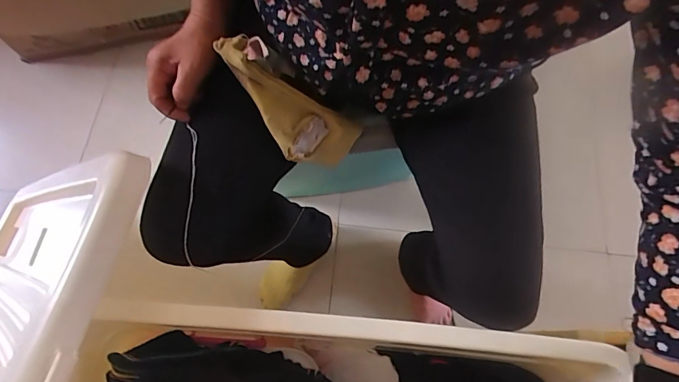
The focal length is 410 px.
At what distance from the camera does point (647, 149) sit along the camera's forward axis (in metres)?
0.30

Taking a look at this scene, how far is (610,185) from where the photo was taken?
0.96 meters

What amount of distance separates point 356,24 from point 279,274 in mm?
585

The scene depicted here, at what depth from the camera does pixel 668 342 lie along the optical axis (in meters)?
0.29

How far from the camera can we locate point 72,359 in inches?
13.46

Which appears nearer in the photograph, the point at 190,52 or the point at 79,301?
the point at 79,301

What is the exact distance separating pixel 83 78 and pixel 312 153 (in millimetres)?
747

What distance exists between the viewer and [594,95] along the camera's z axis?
3.344 ft

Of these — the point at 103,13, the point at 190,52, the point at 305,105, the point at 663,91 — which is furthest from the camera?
the point at 103,13

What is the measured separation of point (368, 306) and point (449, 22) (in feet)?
2.15

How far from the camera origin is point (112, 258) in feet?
1.26

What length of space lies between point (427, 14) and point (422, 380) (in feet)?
1.72

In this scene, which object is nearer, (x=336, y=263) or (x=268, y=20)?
(x=268, y=20)

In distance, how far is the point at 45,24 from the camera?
1.00 metres

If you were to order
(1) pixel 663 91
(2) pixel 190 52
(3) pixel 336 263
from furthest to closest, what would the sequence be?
(3) pixel 336 263, (2) pixel 190 52, (1) pixel 663 91

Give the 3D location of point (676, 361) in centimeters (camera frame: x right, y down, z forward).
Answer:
(23.7, 12.0, 28.8)

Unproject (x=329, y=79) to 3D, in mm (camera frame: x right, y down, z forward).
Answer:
(-11, -121, 444)

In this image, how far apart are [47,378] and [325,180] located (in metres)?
0.59

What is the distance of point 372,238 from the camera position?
892mm

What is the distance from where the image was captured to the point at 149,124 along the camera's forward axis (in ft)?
3.40

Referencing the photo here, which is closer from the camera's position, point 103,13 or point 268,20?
point 268,20

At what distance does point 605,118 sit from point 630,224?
271 mm

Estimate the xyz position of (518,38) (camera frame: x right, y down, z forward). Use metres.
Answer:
(0.128, -0.109, 0.293)
